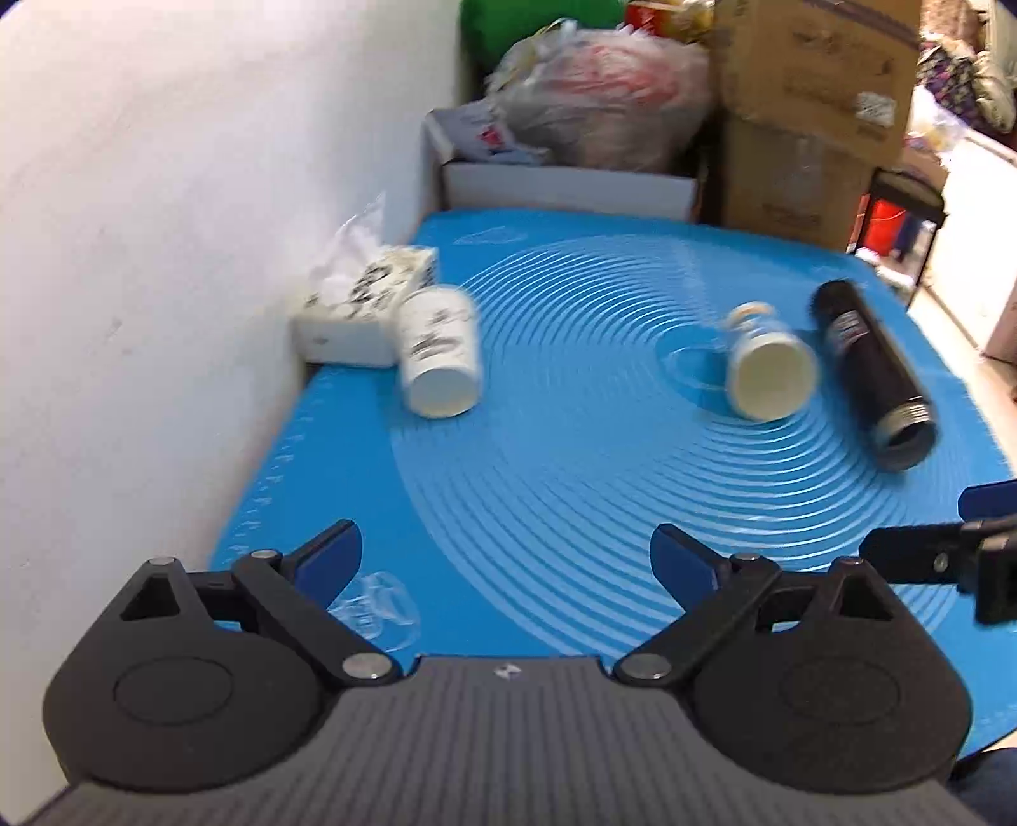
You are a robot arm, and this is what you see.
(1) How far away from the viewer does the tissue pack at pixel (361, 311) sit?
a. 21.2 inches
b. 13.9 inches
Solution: b
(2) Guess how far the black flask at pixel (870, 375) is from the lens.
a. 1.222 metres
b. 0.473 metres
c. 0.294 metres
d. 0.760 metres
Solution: c
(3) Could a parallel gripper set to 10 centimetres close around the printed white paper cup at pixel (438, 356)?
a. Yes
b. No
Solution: a
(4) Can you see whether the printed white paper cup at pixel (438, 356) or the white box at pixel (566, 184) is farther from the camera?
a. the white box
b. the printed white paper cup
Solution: a
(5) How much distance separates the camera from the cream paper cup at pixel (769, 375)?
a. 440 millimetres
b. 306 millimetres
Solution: b
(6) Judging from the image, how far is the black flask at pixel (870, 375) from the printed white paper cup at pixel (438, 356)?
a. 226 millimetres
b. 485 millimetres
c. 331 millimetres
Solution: c
